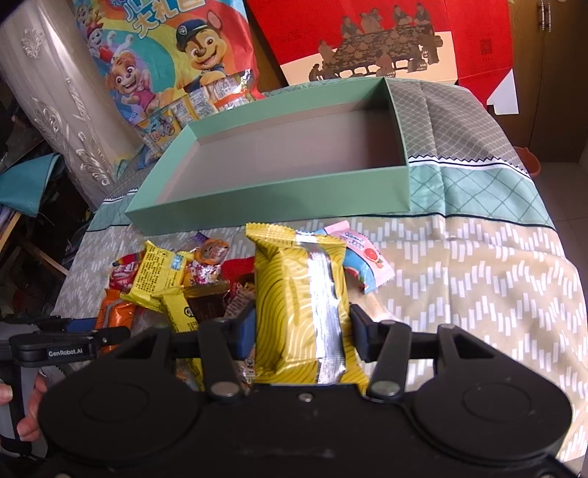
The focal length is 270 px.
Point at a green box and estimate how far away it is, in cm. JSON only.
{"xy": [280, 154], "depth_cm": 39.4}
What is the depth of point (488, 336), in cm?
17.4
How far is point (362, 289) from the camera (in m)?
0.217
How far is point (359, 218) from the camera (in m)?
0.281
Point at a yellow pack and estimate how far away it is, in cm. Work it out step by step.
Location: (297, 293)
Edge pixels: (256, 311), (349, 306)
Size in the image = √((349 - 256)² + (311 - 306)²) = 93 px
Physical size ≈ 4.3 cm
Depth = focal length · physical size / size in the image = 270 · 4.3 / 93 = 12.5 cm
